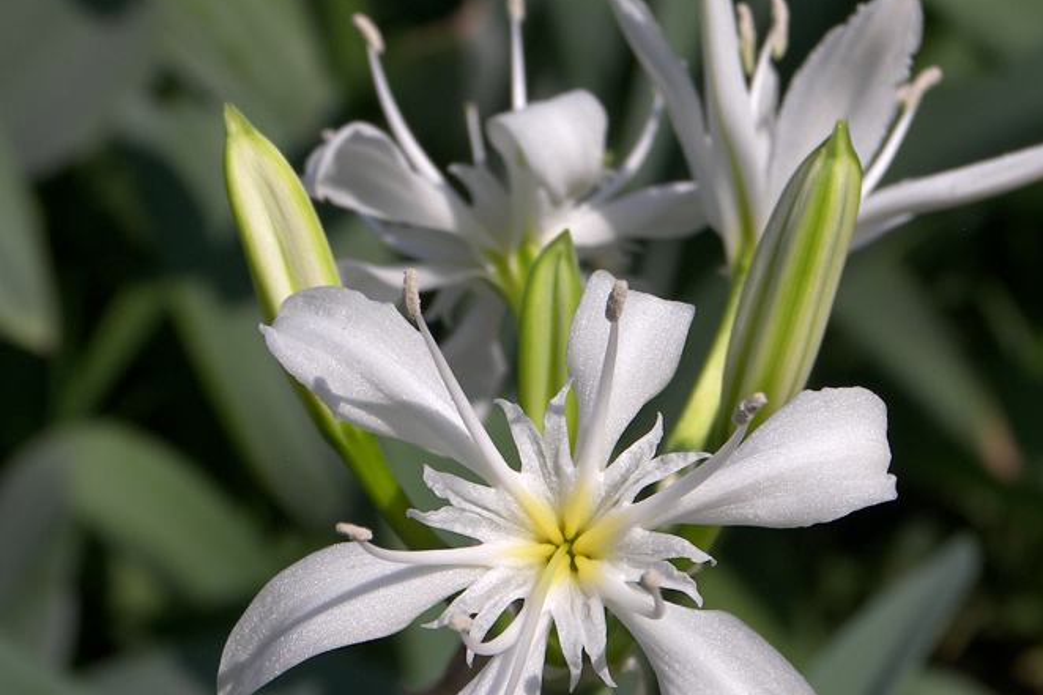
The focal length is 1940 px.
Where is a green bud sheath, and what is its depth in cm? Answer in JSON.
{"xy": [292, 270], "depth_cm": 22.3}
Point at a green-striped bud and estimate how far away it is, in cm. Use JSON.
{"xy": [794, 276], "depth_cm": 21.8}
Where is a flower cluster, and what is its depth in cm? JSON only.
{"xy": [605, 358], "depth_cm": 21.5}
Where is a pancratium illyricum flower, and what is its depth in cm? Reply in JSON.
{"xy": [564, 555], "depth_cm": 22.2}
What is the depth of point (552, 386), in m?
0.233
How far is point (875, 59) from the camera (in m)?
0.253
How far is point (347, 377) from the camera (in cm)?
21.1
